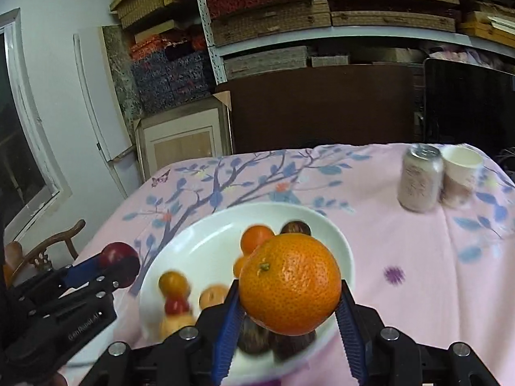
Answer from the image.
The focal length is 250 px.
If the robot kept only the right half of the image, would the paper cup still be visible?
Yes
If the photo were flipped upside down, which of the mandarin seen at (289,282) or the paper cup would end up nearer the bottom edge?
The paper cup
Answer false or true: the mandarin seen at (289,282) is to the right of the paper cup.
False
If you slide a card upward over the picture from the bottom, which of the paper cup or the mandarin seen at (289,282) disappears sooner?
The mandarin
